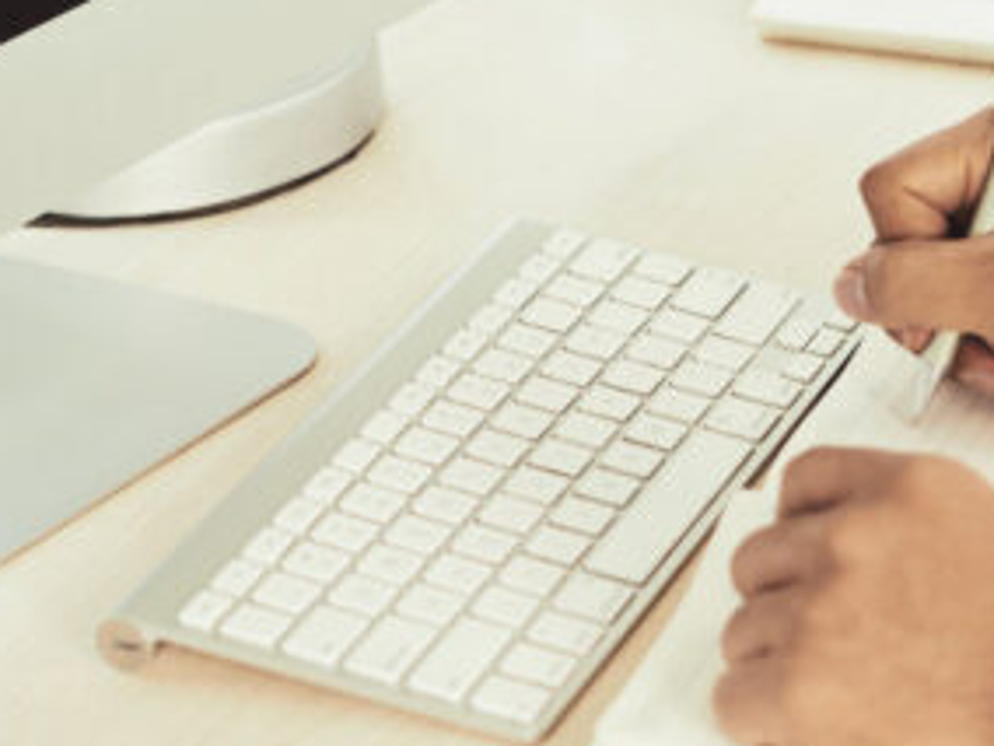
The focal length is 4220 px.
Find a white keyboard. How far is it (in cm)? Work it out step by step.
Position in the image: (498, 485)
Opposite edges: (113, 660), (820, 302)
Size in pixels = sqrt((820 - 113)^2 + (660 - 302)^2) = 792 px
Real size: about 17.9 cm
Distance from the camera = focal length * real size / size in pixels = 4220 * 17.9 / 792 = 95.4 cm
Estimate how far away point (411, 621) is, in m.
0.915
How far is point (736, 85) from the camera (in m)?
1.155
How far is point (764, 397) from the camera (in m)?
0.985
